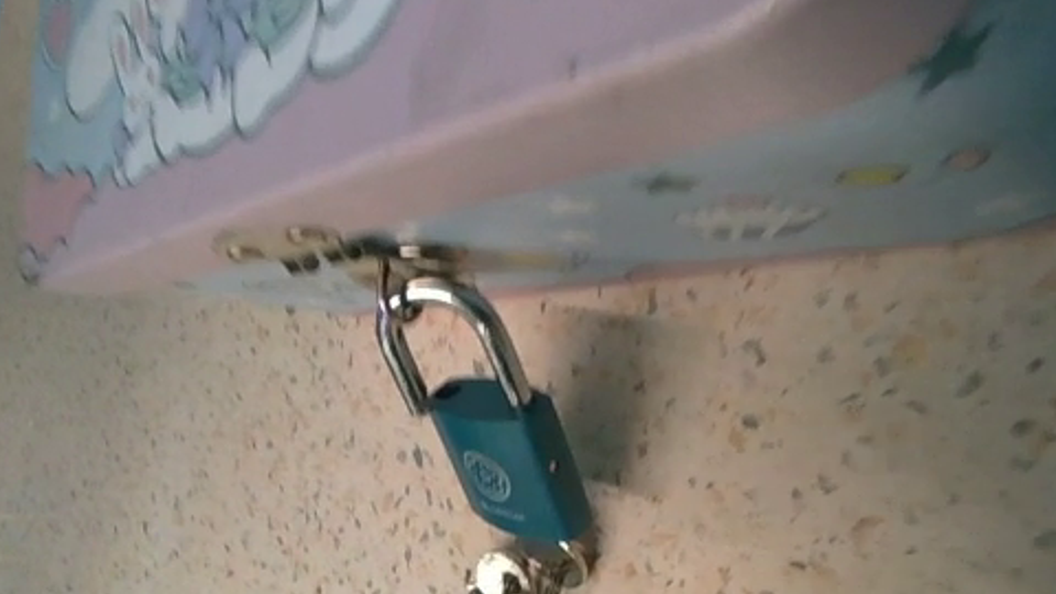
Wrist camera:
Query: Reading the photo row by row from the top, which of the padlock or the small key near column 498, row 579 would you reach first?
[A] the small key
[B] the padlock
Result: B
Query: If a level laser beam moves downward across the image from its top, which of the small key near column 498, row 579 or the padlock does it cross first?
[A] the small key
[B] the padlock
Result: B
